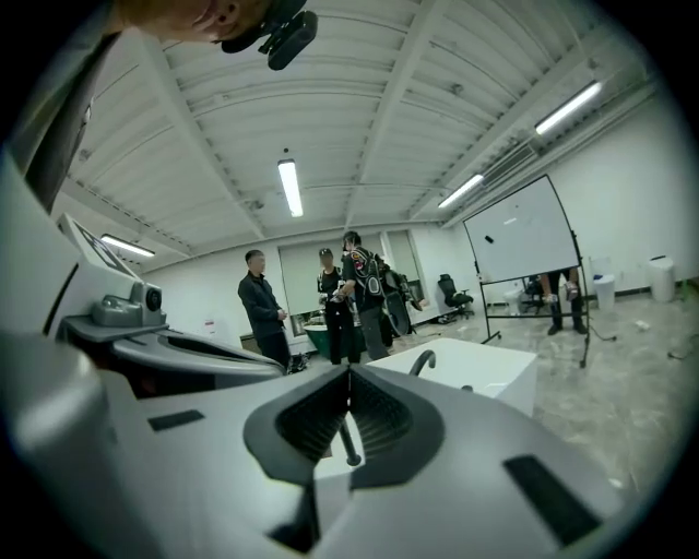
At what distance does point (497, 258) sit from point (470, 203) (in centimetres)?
248.0

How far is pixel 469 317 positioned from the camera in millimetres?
3251

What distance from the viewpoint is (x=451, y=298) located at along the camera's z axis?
3.527m

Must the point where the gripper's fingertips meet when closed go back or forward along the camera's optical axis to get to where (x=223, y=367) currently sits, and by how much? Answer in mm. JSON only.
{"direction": "back", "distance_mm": 31}

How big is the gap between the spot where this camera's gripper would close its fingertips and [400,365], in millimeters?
996

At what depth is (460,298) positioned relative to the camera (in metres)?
3.356

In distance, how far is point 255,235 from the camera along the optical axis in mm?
3118

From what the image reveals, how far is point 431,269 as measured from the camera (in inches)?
156.56

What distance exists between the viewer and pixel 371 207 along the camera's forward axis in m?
3.386

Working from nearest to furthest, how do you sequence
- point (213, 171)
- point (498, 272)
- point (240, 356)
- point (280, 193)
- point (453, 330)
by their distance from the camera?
point (240, 356) < point (213, 171) < point (498, 272) < point (280, 193) < point (453, 330)

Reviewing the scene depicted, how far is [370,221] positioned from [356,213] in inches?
15.34

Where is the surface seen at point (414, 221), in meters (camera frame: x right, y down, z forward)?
(1.593, -1.555, 3.932)

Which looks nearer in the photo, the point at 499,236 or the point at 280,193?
the point at 499,236

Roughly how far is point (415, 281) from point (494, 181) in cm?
280.0

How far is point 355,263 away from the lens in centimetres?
160.6

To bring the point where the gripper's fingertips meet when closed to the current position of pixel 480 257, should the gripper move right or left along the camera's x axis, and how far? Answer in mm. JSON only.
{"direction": "right", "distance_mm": 1611}

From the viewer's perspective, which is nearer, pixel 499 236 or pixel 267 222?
pixel 499 236

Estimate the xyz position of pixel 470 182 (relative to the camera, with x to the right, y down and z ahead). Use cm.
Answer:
(203.5, -171.1, 223.9)

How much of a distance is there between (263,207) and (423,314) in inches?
159.02

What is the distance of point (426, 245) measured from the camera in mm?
4044

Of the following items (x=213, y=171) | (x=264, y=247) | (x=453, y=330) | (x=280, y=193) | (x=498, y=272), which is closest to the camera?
(x=213, y=171)

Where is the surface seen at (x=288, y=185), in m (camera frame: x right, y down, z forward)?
(-0.760, -1.169, 1.755)

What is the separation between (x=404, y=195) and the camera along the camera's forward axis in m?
3.100

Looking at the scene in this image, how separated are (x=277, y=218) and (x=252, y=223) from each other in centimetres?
56.5

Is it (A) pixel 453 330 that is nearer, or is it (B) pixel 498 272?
(B) pixel 498 272

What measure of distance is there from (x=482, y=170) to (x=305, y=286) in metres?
4.334

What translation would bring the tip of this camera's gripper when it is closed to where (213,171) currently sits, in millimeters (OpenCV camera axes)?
(-1480, -1236, 1160)
